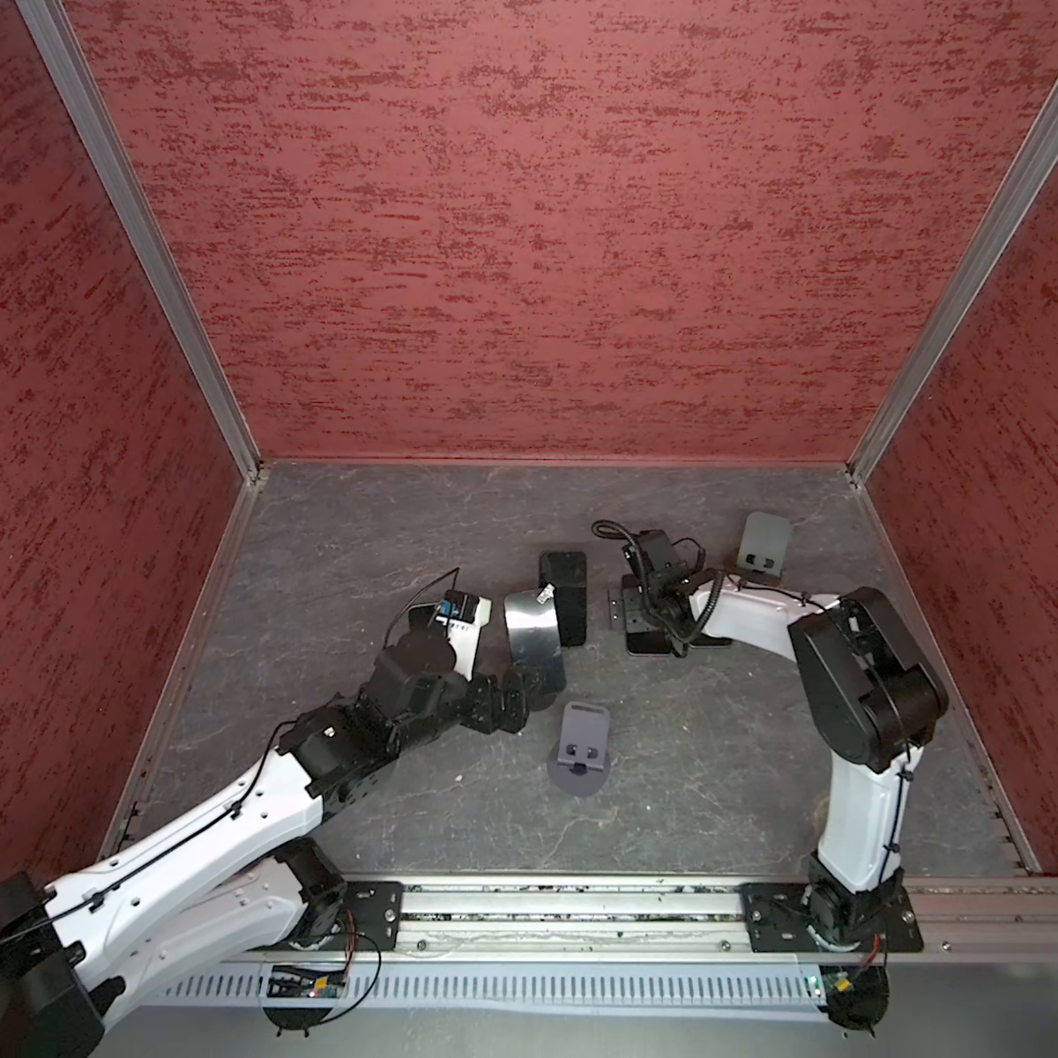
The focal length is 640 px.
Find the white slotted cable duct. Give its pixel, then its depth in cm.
(232, 989), 71.6 cm
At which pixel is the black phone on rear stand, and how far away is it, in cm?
(568, 573), 94.0 cm
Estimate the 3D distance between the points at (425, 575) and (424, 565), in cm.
2.1
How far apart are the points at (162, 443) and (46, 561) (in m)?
0.286
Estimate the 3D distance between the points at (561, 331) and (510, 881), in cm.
79.3
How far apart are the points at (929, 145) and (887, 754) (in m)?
0.776
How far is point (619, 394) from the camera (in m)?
1.133
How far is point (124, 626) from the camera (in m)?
0.890
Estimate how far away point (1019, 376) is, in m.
0.875
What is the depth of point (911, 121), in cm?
80.5
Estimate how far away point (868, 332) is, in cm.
104.8
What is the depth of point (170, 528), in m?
1.006
